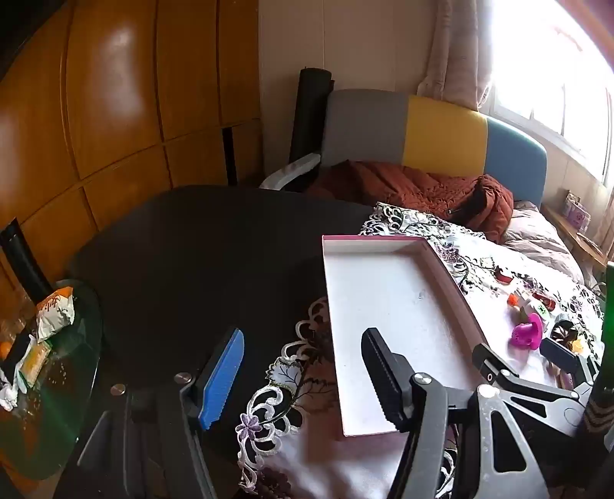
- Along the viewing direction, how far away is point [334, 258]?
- Roughly 384 mm.
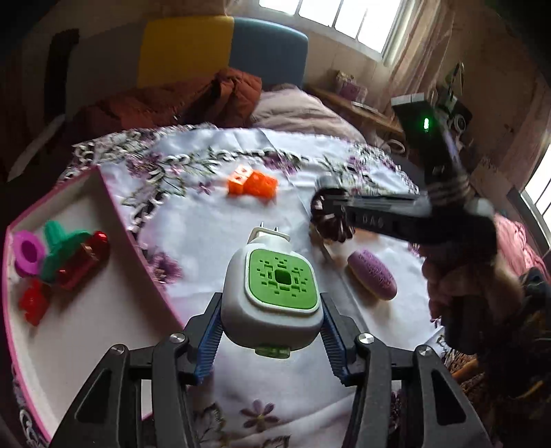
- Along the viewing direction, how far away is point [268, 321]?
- Roughly 87 mm.
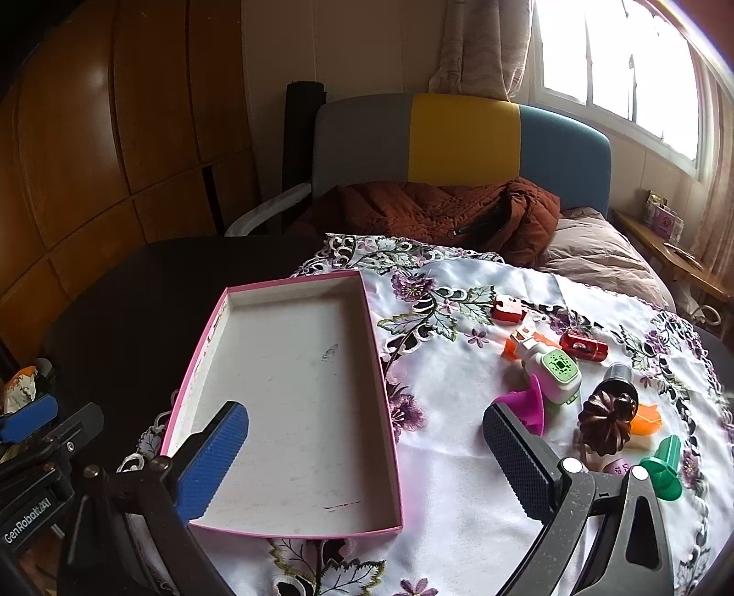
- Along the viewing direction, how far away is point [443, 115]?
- Roughly 736 mm.
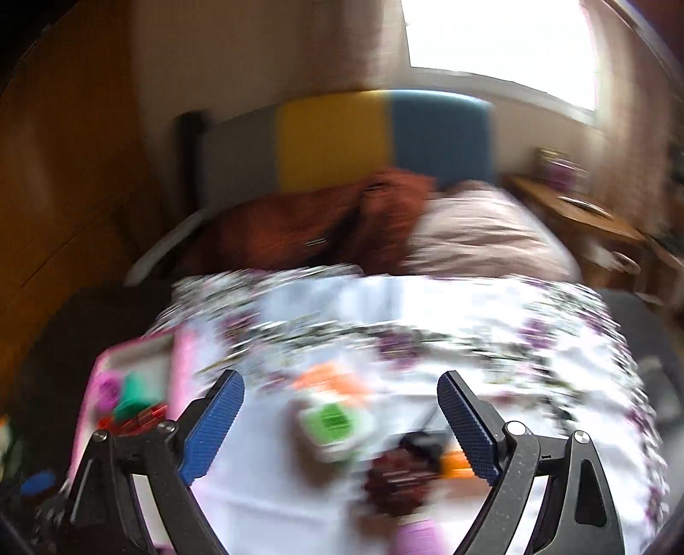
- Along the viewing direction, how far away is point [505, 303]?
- Roughly 349 mm.
